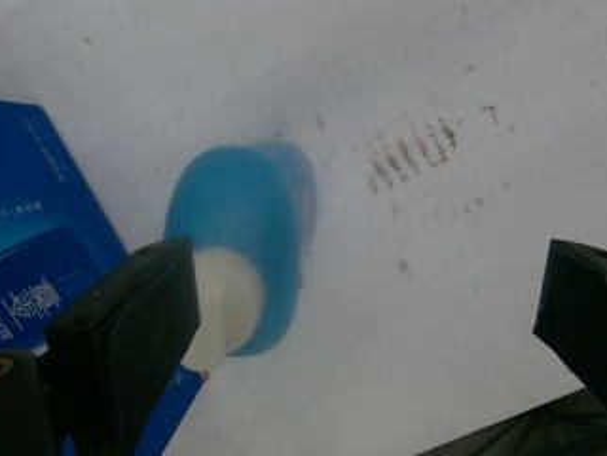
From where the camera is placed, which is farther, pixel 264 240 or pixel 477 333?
pixel 477 333

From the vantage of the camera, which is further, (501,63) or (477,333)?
(477,333)

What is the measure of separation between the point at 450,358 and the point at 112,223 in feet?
0.948

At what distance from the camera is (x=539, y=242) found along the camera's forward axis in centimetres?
30.6

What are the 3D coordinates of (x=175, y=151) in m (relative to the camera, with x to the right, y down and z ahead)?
(-0.095, -0.057, 0.311)

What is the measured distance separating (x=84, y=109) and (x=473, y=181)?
0.291 meters

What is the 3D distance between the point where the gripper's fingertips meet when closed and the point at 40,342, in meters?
0.193

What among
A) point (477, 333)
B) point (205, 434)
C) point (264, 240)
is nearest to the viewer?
point (264, 240)

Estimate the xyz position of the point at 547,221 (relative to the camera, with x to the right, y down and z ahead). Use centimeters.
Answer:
(18.6, -0.5, 30.3)

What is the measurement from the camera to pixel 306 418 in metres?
0.350

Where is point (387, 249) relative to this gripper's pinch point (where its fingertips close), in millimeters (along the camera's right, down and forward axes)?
(50, 9, 202)

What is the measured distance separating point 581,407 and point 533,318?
0.827ft

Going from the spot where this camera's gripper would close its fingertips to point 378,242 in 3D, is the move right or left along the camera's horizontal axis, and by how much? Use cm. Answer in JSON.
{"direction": "right", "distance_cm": 4.2}

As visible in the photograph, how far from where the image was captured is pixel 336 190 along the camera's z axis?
0.309 meters

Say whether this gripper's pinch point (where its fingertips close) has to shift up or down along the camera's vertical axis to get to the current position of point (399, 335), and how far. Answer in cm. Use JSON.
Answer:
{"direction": "down", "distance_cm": 7.9}

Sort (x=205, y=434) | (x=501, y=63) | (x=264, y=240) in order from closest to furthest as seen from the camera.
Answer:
1. (x=264, y=240)
2. (x=501, y=63)
3. (x=205, y=434)

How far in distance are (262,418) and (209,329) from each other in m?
0.275

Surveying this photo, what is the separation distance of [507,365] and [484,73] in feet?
0.756

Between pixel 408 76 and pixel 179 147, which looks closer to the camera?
pixel 408 76

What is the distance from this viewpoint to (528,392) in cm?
33.3

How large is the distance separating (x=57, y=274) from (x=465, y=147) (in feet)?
0.924

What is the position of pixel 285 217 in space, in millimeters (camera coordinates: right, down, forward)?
(-7, -4, 160)

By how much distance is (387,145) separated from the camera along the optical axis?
299 millimetres

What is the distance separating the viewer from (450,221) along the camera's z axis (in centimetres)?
30.8

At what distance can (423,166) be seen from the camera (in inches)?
11.81

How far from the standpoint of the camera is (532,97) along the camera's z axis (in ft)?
0.936

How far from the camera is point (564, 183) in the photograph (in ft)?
0.971
